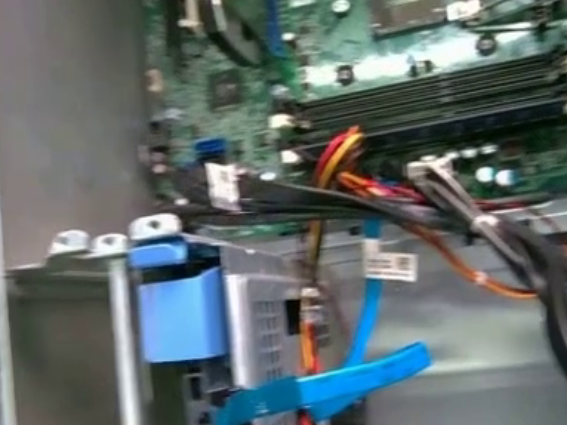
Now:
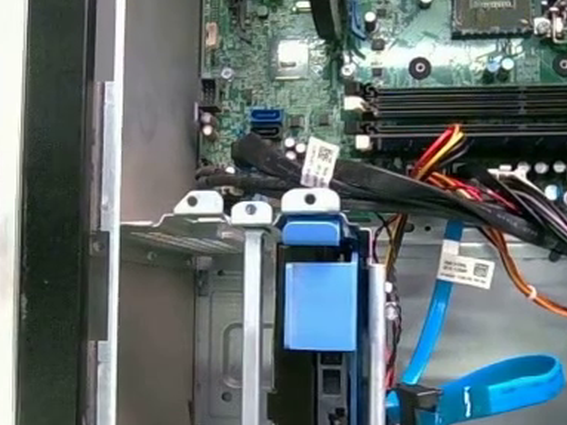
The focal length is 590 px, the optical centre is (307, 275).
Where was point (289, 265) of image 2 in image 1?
[143, 287]
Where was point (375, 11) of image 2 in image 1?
[296, 29]
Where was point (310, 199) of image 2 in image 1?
[155, 224]
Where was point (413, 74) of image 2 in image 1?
[340, 82]
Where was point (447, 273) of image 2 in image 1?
[374, 270]
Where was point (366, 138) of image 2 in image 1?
[290, 152]
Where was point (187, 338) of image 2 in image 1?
hidden
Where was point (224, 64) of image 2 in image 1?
[169, 105]
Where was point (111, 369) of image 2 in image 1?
[7, 392]
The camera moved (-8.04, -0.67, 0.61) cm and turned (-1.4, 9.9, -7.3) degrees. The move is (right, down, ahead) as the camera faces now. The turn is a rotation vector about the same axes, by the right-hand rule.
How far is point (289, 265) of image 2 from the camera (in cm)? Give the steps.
Match in image 1: (143, 287)
Lens distortion: small
Corrected for the turn = (143, 287) rotated by (1.4, -9.9, 7.3) degrees = (27, 244)
Shift in x = 27 − 289 = -262 px
Pixels from centre = 27 − 307 = -280 px
Depth = (focal length × move right − pixels from centre × move ahead) / shift = (590 × (-8.04) − (-280) × 0.61) / (-262) = (-4743.6 − (-170.8)) / (-262) = -4572.8 / (-262) = 17.5 cm
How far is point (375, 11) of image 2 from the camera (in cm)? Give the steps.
Match in image 1: (296, 29)
Lens distortion: small
Corrected for the turn = (296, 29) rotated by (1.4, -9.9, 7.3) degrees = (226, 2)
Shift in x = 226 − 375 = -149 px
Pixels from centre = 226 − 307 = -81 px
Depth = (focal length × move right − pixels from centre × move ahead) / shift = (590 × (-8.04) − (-81) × 0.61) / (-149) = (-4743.6 − (-49.41)) / (-149) = -4694.19 / (-149) = 31.5 cm
